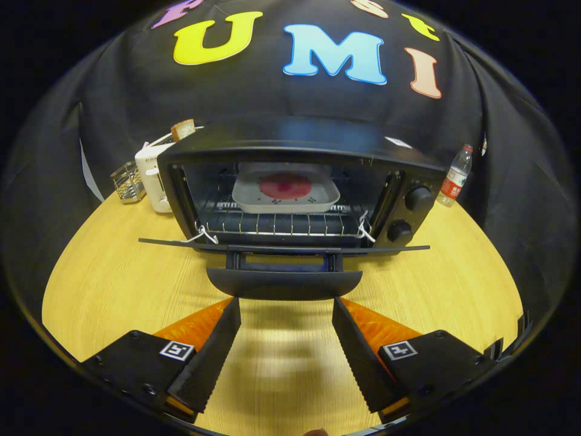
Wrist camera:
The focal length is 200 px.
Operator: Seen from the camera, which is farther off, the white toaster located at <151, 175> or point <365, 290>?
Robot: white toaster located at <151, 175>
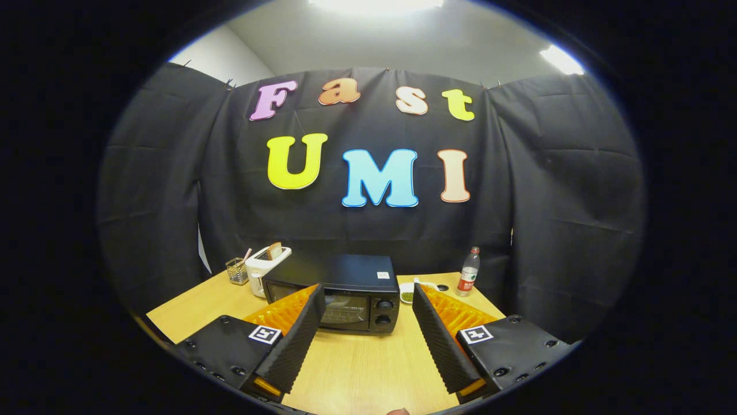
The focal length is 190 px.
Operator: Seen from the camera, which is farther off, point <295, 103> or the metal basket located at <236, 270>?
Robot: point <295, 103>
